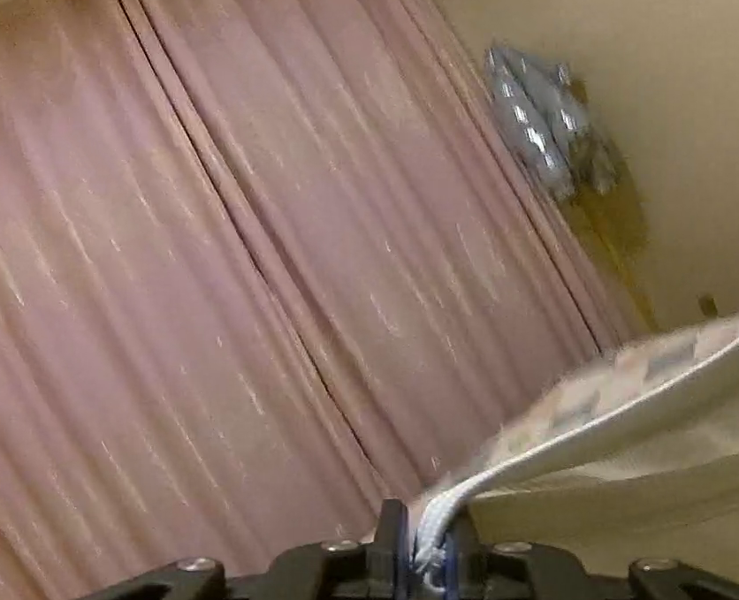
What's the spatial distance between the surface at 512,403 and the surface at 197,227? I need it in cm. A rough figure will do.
127 cm
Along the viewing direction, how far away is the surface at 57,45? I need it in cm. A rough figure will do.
206 cm
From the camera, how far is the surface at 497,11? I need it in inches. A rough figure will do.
107 in
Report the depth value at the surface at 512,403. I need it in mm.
2341 mm
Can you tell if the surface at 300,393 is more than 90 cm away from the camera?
Yes
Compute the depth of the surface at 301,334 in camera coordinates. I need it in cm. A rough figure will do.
213 cm
